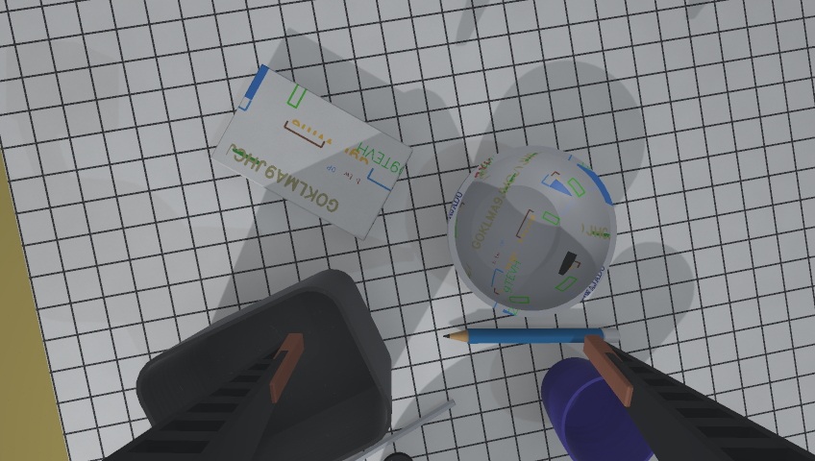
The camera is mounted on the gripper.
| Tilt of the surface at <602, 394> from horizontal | 0 degrees |
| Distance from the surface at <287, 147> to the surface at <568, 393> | 20.8 cm |
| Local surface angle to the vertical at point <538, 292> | 38 degrees |
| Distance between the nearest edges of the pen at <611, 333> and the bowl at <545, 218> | 2.0 cm |
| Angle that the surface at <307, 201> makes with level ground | 0 degrees |
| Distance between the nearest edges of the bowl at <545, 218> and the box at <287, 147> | 3.5 cm |
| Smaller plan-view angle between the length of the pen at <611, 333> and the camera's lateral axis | 1 degree |
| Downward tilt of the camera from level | 87 degrees |
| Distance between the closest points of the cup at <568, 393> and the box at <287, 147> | 14.1 cm |
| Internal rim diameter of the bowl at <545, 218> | 8.8 cm |
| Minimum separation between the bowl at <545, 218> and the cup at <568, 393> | 3.7 cm |
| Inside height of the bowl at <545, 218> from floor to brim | 2.6 cm |
